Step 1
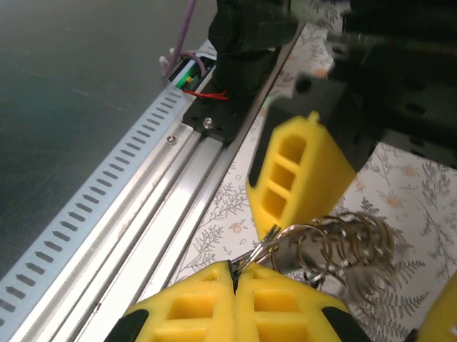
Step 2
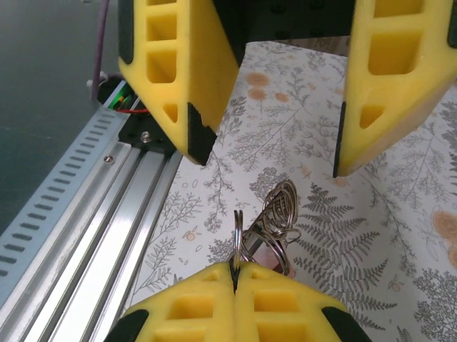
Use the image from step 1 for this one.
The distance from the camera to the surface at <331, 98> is 3.8 inches.
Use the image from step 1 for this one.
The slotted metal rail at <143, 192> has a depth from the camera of 11.7 inches.
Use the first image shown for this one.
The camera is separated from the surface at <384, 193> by 13.1 inches.
